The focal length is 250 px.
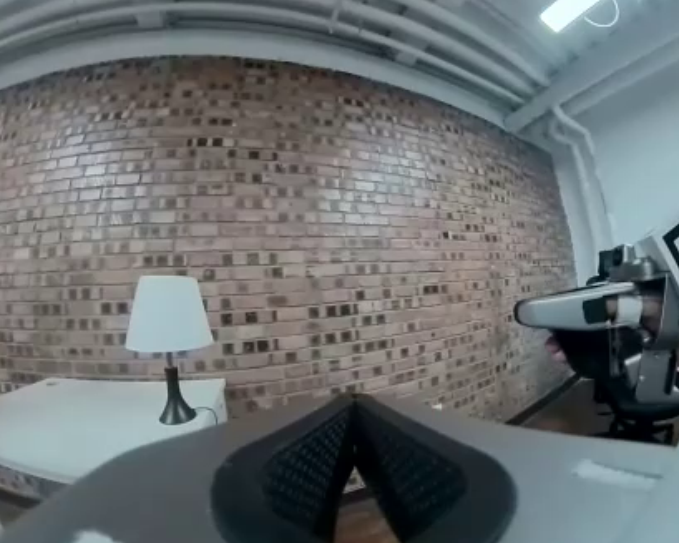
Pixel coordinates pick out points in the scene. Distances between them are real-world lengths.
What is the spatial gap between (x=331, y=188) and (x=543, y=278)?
6.104ft

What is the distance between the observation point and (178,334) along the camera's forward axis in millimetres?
500

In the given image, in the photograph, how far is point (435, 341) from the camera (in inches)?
49.65

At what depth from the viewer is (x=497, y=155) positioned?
5.582 feet

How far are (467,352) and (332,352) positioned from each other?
823 mm

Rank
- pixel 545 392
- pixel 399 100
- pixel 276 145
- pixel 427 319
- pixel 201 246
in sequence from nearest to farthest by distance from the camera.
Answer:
pixel 201 246, pixel 276 145, pixel 427 319, pixel 399 100, pixel 545 392

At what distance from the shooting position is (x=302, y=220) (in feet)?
3.65

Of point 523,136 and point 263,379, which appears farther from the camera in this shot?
point 523,136

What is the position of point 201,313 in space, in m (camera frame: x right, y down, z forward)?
(-0.346, 0.104, 0.585)

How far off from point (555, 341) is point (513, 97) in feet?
7.94

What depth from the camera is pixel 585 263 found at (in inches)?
75.35

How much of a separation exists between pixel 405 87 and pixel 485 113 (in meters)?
0.85

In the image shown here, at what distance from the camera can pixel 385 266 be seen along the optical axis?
3.992 ft

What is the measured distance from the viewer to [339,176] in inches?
47.27

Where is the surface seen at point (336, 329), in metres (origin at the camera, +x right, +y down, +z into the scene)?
(-0.016, 0.259, 1.097)

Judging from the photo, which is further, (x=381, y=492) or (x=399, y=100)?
(x=399, y=100)

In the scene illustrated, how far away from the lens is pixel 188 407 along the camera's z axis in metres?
0.56

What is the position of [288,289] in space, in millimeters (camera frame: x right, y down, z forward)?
(-219, 78, 1052)

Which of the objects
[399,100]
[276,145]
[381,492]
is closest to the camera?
[381,492]

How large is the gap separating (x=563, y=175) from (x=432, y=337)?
2510 mm

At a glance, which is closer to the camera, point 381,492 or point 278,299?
point 381,492

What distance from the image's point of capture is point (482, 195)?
1547 mm

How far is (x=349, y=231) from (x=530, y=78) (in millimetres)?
2121
